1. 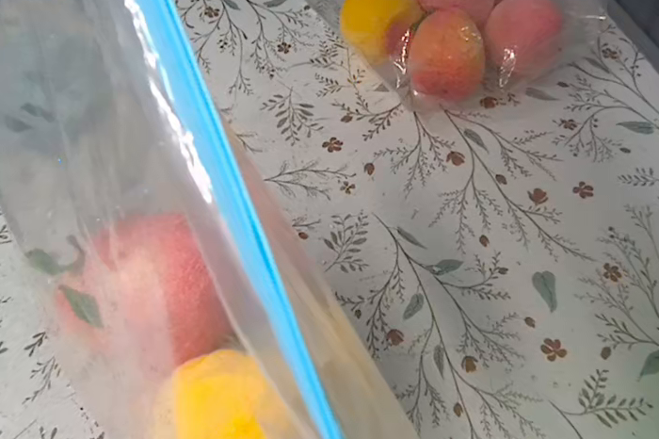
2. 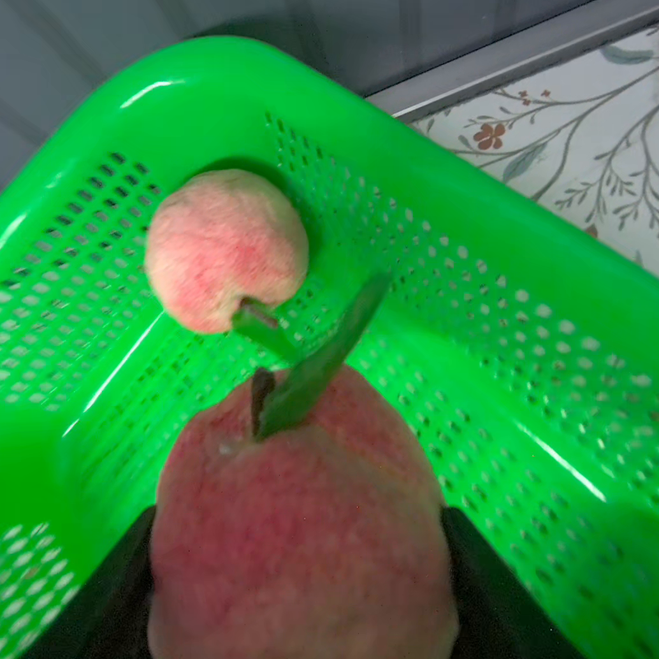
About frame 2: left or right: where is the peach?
left
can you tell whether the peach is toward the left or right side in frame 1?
right
